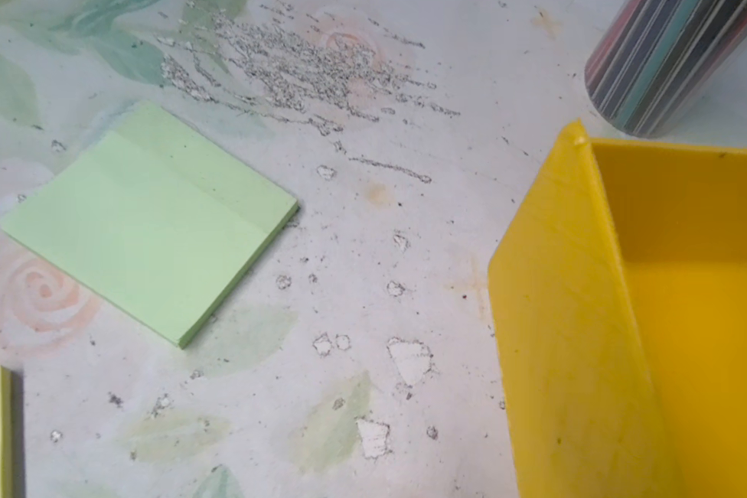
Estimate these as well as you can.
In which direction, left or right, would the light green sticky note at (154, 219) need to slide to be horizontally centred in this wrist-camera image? Right
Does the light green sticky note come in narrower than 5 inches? Yes
